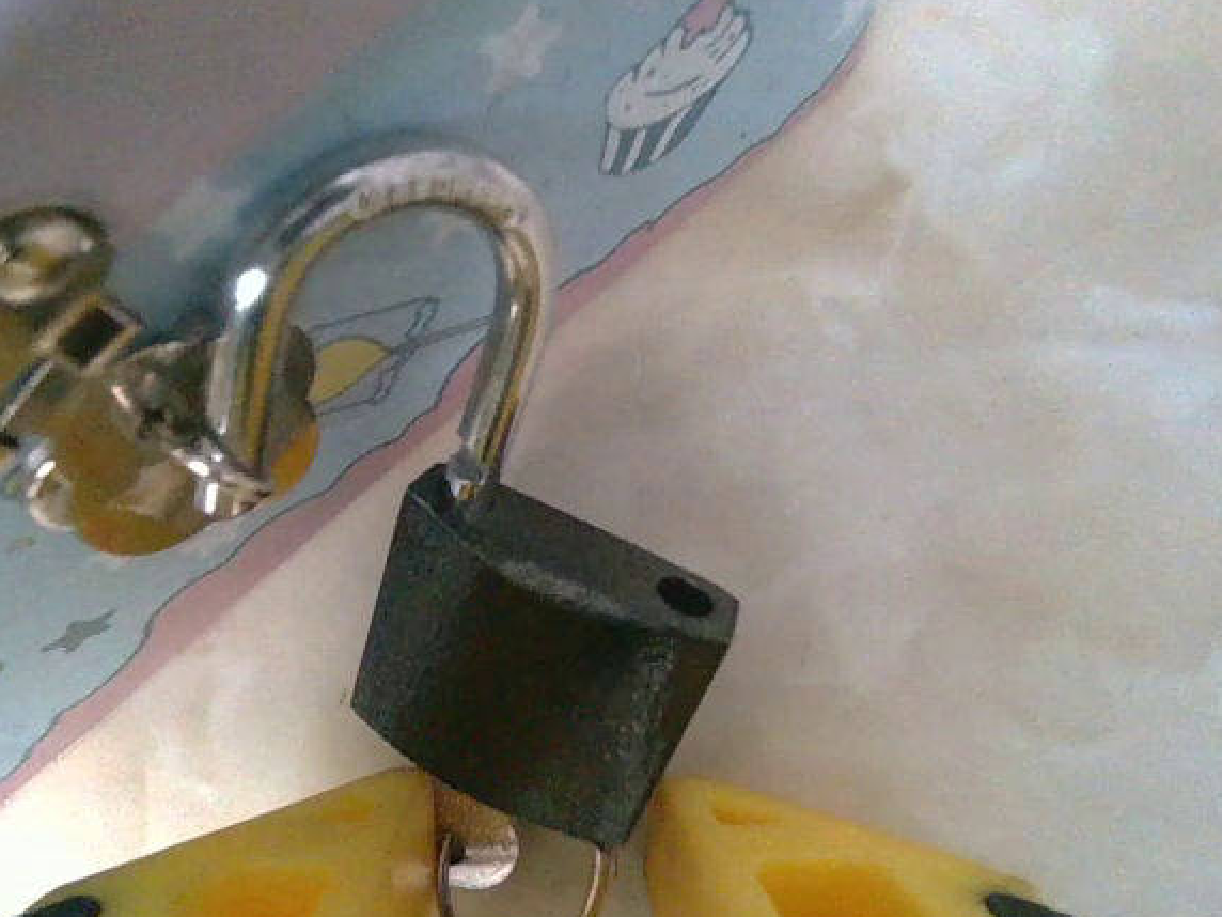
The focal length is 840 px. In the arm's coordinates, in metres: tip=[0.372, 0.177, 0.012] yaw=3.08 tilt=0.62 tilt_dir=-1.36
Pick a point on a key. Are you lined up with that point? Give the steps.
Key: pixel (477, 851)
Going straight down, the gripper lands at: (550, 809)
Gap right in the picture ≈ -0.008 m
Gap up in the picture ≈ -0.003 m
Picture right, in the arm's axes = (cos(yaw), sin(yaw)) = (cos(3.08), sin(3.08)) = (-0.998, 0.062)
Picture up, in the arm's axes = (-sin(yaw), cos(yaw)) = (-0.062, -0.998)
Move = gap right · picture right + gap up · picture up = -0.008 · (-0.998, 0.062) + (-0.003) · (-0.062, -0.998) = (0.008, 0.002) m
New position = tip + move = (0.372, 0.177) + (0.008, 0.002) = (0.380, 0.179) m
Distance to move = √(0.008² + 0.002²) = 0.008 m
Lined up (within 0.02 m)? 0.008 < 0.02, so yes
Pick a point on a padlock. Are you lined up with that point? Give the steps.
Padlock: pixel (541, 655)
Going straight down, the gripper lands at: (550, 809)
Gap right in the picture ≈ 0.003 m
Gap up in the picture ≈ 0.018 m
Picture right, in the arm's axes = (cos(yaw), sin(yaw)) = (cos(3.08), sin(3.08)) = (-0.998, 0.062)
Picture up, in the arm's axes = (-sin(yaw), cos(yaw)) = (-0.062, -0.998)
Move = gap right · picture right + gap up · picture up = 0.003 · (-0.998, 0.062) + 0.018 · (-0.062, -0.998) = (-0.004, -0.018) m
New position = tip + move = (0.372, 0.177) + (-0.004, -0.018) = (0.368, 0.159) m
Distance to move = √((-0.004)² + (-0.018)²) = 0.018 m
Lined up (within 0.02 m)? 0.018 < 0.02, so yes
